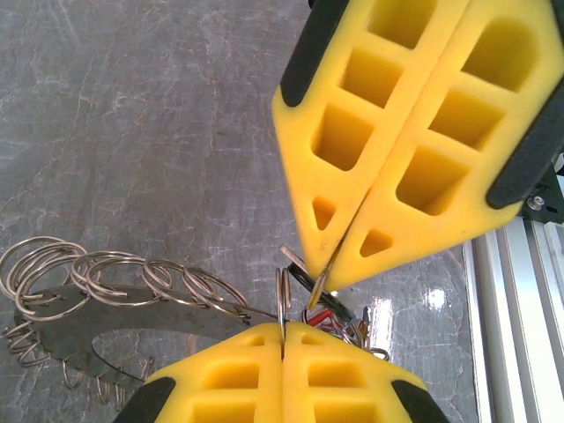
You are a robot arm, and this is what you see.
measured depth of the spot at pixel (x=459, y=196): 0.062 metres
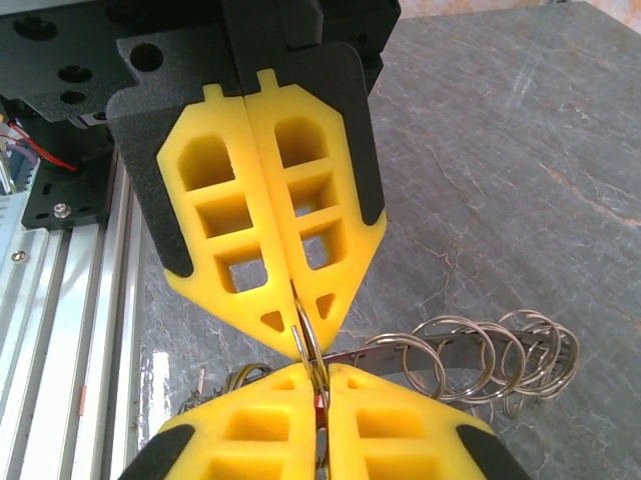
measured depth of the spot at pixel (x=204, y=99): 0.080 metres
